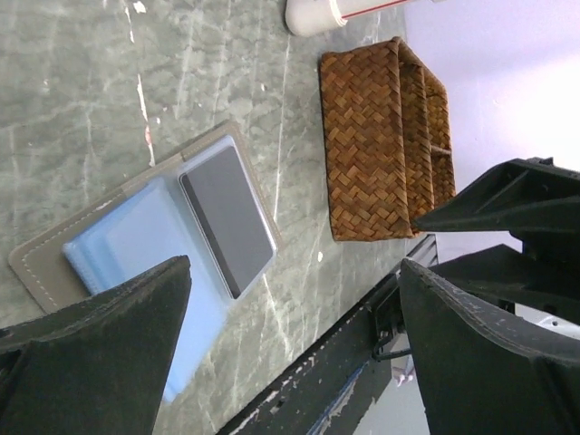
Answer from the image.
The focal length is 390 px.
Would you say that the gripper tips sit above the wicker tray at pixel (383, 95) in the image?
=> No.
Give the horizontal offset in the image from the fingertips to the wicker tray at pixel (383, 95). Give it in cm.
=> 7.1 centimeters to the right.
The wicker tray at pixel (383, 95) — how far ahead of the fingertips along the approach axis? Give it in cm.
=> 23.3 centimeters.
